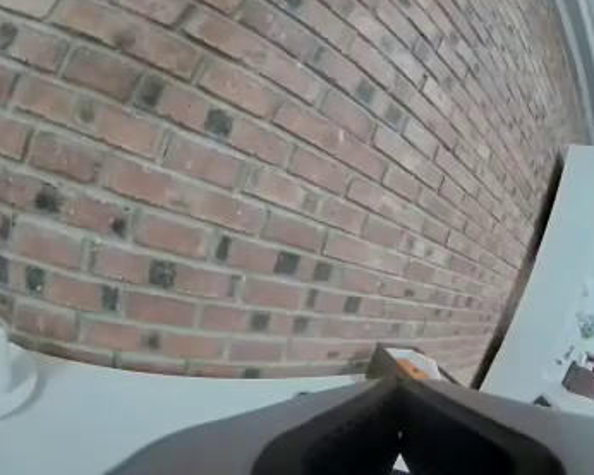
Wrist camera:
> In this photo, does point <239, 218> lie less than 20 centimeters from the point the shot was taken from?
No.
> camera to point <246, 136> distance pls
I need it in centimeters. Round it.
41 centimeters.
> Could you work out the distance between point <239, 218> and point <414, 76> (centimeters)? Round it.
Somewhere around 46 centimeters.
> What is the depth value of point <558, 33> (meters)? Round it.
It's roughly 0.66 meters from the lens.
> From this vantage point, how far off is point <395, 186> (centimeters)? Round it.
It's about 53 centimeters away.
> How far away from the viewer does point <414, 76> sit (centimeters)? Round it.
48 centimeters or so.
